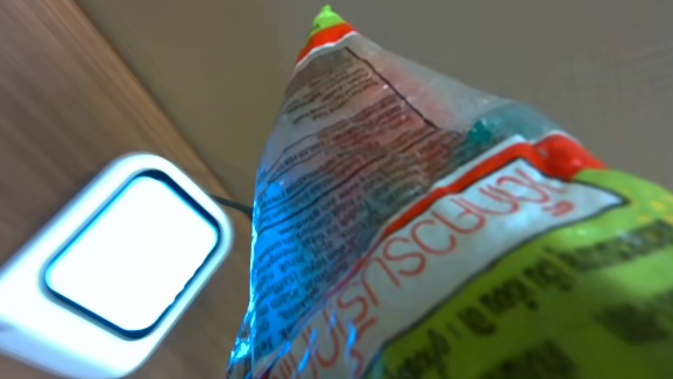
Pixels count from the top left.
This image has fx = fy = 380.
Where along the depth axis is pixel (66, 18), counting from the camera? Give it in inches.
That's 10.3 inches.
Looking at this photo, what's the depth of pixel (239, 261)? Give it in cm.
It's 36.4 centimetres away.
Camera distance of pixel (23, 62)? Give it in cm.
23.7 centimetres from the camera.
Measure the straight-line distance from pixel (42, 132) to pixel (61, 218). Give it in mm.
Approximately 94 millimetres.
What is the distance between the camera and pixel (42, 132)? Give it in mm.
240 millimetres, roughly.
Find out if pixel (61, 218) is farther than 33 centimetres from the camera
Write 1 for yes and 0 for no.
0
